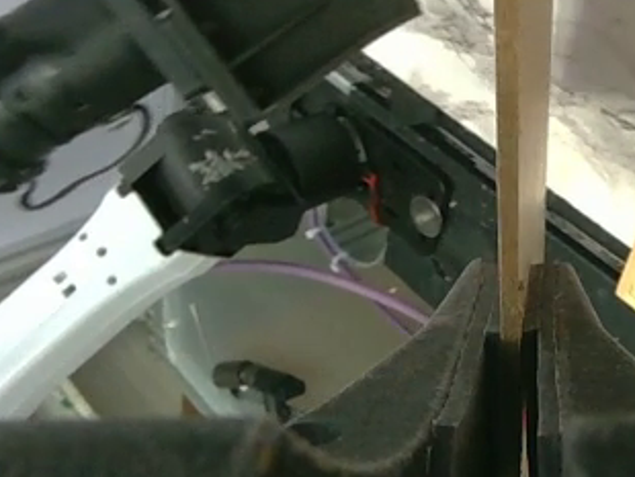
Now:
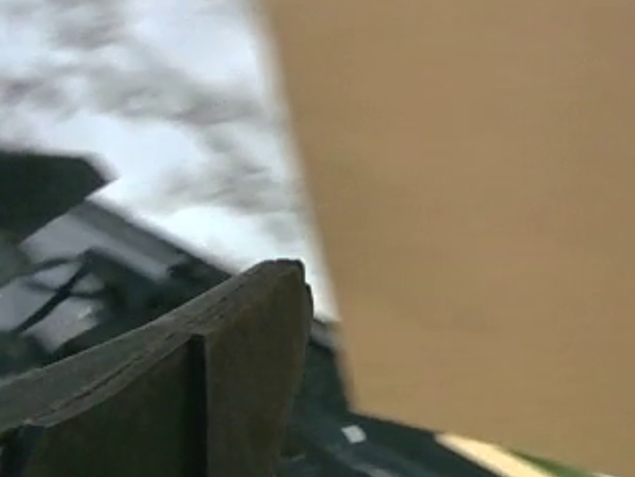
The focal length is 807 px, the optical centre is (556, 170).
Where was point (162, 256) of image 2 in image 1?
[350, 74]
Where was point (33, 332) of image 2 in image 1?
hidden
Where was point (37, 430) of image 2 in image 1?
on the gripper
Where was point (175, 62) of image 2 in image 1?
out of view
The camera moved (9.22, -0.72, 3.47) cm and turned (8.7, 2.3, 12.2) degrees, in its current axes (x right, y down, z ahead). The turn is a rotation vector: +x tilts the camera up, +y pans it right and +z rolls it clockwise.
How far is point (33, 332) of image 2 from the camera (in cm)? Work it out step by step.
Match in image 1: hidden, so can't triangulate
Depth ≈ 47.5 cm
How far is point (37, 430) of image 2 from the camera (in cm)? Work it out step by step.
Match in image 1: it moves with the camera, so can't triangulate
Depth ≈ 7.2 cm
